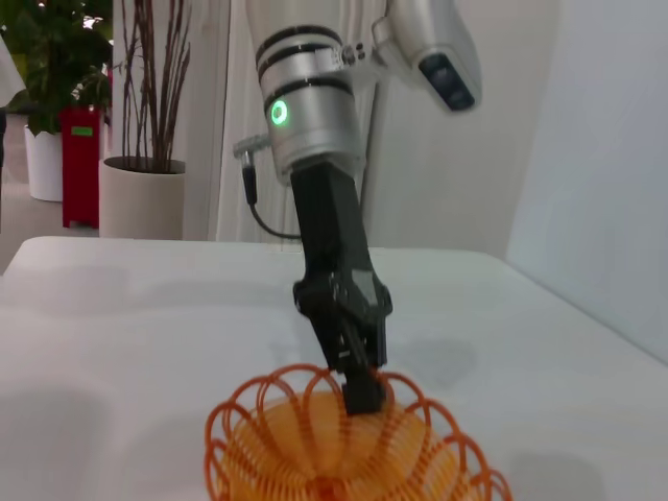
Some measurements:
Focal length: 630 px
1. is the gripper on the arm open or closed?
it looks closed.
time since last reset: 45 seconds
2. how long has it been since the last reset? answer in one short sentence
it's been 45 seconds since the last reset.
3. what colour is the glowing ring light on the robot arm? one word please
green
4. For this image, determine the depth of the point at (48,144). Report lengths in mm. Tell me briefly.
2990 mm or so.
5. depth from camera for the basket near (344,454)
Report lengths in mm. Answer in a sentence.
It's 356 mm away.
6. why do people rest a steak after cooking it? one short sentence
resting helps the meat hold on to its juices when you cut it.
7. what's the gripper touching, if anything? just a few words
the rim of an orange basket
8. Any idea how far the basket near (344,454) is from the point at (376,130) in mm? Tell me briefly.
Around 1380 mm, point to point.
